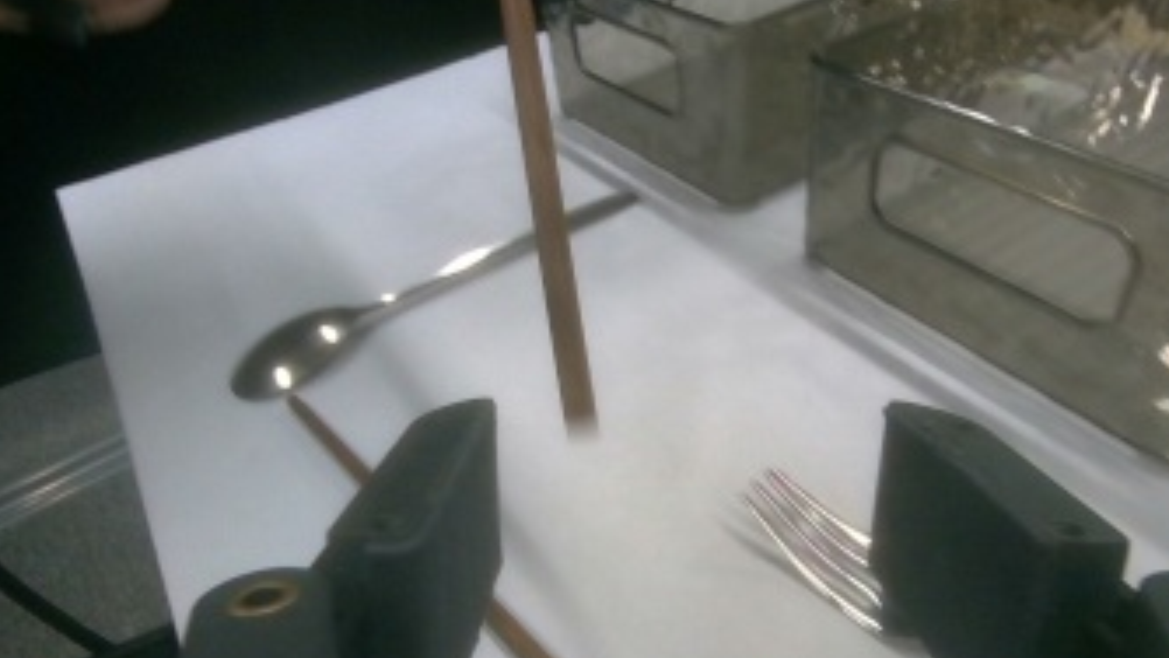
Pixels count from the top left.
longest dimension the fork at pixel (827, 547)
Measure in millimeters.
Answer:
44 mm
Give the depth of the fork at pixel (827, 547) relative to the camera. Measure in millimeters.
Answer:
203 mm
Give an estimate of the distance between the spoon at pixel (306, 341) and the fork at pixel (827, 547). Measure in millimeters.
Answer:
200 mm
